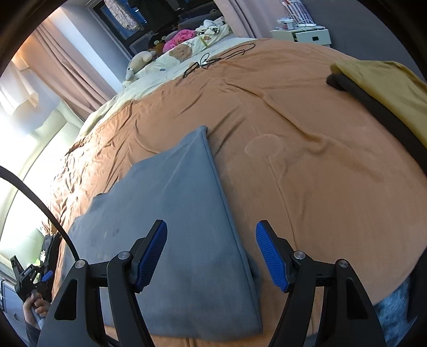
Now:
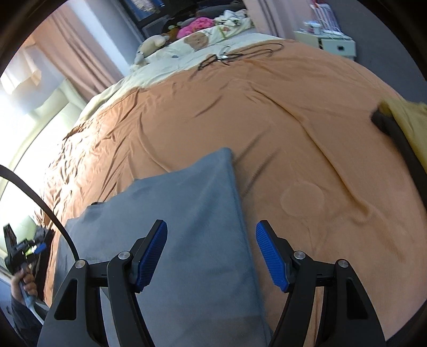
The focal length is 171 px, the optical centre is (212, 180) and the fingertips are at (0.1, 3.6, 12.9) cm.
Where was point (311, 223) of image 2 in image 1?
[271, 160]
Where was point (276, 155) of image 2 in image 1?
[242, 122]
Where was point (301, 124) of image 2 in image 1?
[262, 98]
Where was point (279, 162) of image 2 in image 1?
[244, 126]
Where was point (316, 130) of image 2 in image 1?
[274, 99]
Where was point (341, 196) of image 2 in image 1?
[296, 137]
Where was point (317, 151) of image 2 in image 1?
[274, 112]
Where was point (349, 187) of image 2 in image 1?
[301, 128]
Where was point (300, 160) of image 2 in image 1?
[260, 121]
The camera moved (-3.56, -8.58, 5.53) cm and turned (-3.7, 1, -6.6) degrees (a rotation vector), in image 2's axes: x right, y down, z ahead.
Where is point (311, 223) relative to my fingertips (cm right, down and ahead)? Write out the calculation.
Match in image 1: (271, 160)
Lens distortion: too large to triangulate
Depth ≈ 17.7 cm
Right of the camera ≈ 11.9 cm
Down from the camera ≈ 5.2 cm
Offset = (right, down, depth) − fingertips = (11.9, 5.2, 17.7) − (0.1, 3.6, 12.9) = (11.8, 1.6, 4.8) cm
Would closing now pinch that exact spot? no
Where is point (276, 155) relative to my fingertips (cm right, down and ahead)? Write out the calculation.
Match in image 1: (242, 122)
Lens distortion: small
Corrected for the turn = (242, 122) rotated by (3.7, -1, 6.6) degrees = (247, 113)
Parallax in y = 113 − 155 = -42 px
Pixels from centre = 113 − 180 = -67 px
Depth = (focal length × move down − pixels from centre × move ahead) ÷ parallax = (171 × (-8.58) − (-67) × 5.53) ÷ (-42) = (-1467.18 − (-370.51)) ÷ (-42) = -1096.67 ÷ (-42) = 26.1 cm
Right of the camera ≈ 10.4 cm
Down from the camera ≈ -4.1 cm
Offset = (right, down, depth) − fingertips = (10.4, -4.1, 26.1) − (0.1, 3.6, 12.9) = (10.3, -7.7, 13.2) cm
Would closing now pinch that exact spot? no
